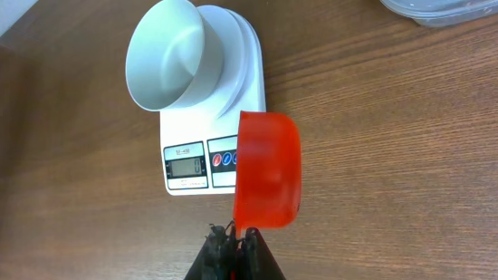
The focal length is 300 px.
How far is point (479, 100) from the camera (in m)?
0.223
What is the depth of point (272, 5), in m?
0.338
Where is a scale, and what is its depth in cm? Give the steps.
Position in the image: (199, 128)
Edges: (183, 194), (245, 20)
Apparent size = √((245 − 183)² + (194 − 20)²) = 185 px
Physical size ≈ 21.8 cm
Depth = focal length × physical size / apparent size = 300 × 21.8 / 185 = 35.4 cm
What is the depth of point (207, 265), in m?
0.067
